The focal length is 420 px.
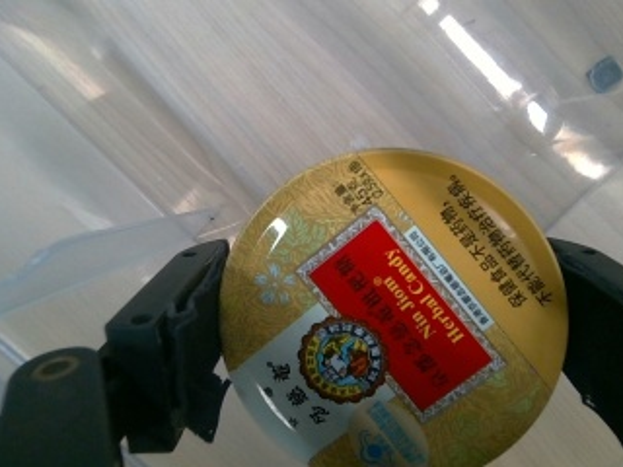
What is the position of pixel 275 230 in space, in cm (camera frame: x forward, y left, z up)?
(7.2, 0.6, 0.0)

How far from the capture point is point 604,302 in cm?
6.7

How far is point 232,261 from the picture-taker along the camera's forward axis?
0.248 feet

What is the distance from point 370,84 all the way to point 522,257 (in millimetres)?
98

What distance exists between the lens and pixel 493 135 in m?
0.15

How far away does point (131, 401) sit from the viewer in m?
0.07

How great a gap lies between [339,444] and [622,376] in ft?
0.16

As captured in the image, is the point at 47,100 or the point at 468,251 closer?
the point at 468,251

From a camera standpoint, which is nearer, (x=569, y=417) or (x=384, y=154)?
(x=384, y=154)

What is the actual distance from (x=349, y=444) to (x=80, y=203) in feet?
0.44

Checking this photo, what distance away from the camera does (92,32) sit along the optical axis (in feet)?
0.50

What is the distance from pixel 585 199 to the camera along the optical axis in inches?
5.80

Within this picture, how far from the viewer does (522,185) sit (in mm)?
147

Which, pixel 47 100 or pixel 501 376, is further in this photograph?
pixel 47 100

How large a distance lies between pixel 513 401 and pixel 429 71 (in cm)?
11.5

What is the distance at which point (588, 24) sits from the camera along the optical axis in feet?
0.46

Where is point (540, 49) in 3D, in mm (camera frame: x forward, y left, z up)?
(142, -81, 65)

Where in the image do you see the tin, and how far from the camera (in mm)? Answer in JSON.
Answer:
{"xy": [392, 300], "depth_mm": 70}
